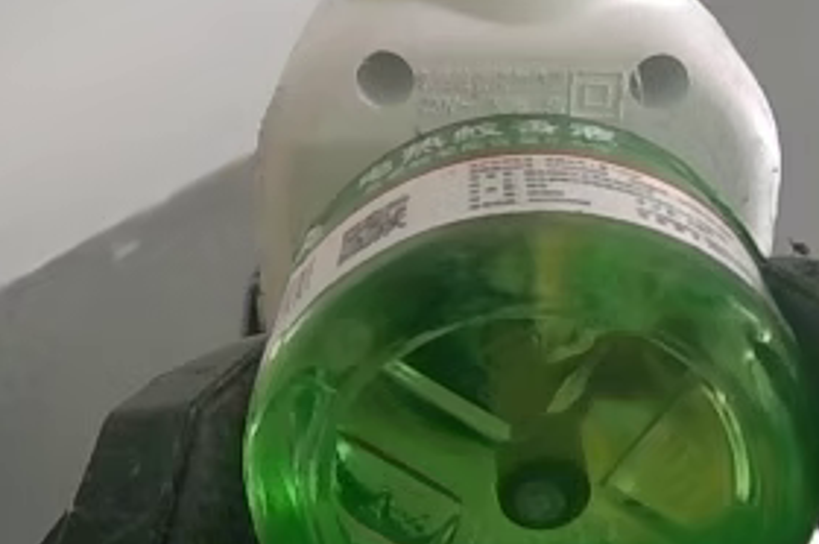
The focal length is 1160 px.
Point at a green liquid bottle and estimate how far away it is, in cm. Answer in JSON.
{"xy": [536, 475], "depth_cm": 8.6}
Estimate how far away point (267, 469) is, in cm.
8.3
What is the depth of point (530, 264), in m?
0.080
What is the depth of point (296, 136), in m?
0.108
